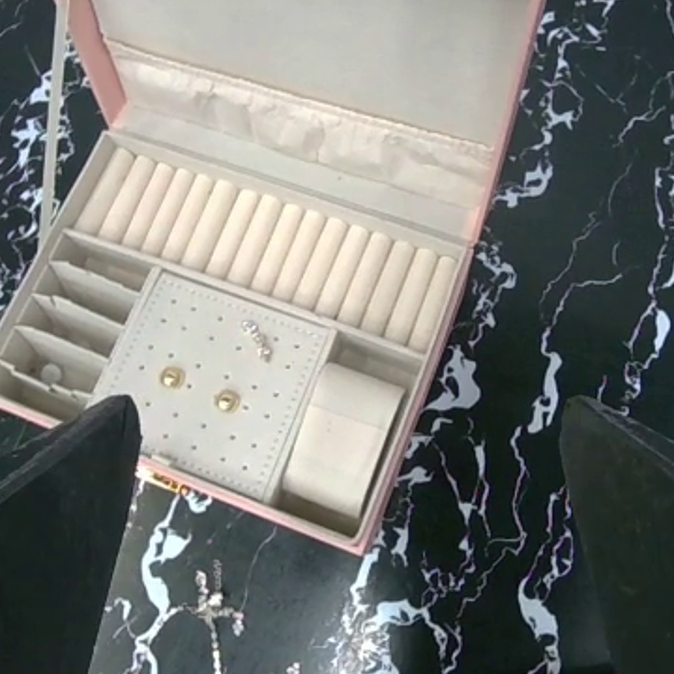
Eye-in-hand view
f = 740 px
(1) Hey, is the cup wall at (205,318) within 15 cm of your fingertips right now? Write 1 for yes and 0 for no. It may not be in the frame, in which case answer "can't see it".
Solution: can't see it
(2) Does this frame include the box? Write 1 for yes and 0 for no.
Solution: 1
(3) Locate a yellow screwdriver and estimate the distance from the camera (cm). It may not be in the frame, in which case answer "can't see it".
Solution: can't see it
